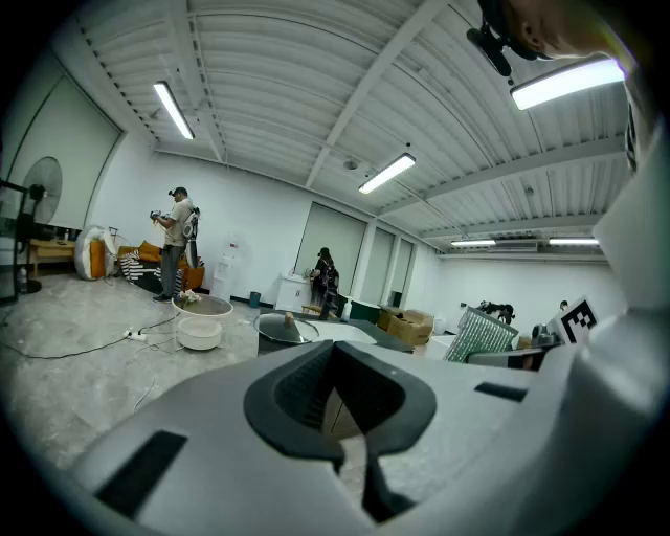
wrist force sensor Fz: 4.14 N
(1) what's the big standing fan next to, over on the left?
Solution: The fan is next to a wooden table.
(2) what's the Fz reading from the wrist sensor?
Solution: 4.14 N
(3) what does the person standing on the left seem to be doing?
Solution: They seem to be holding and working with a handheld device while wearing a backpack-like pack.
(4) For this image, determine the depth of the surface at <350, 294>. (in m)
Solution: 3.95
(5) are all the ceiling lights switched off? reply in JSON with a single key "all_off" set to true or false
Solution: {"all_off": false}
